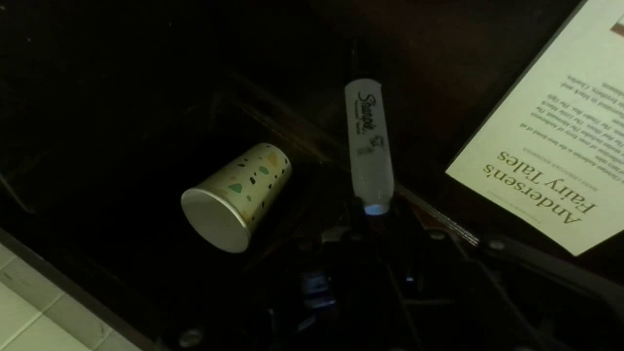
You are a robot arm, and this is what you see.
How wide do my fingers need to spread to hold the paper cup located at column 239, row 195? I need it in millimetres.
69 millimetres.

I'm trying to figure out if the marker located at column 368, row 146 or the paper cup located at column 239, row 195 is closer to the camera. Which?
The marker.

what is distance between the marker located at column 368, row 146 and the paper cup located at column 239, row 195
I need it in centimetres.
20.9 centimetres.

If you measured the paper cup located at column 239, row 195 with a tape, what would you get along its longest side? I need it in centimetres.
12.6 centimetres.

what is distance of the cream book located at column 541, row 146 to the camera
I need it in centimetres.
26.9 centimetres.

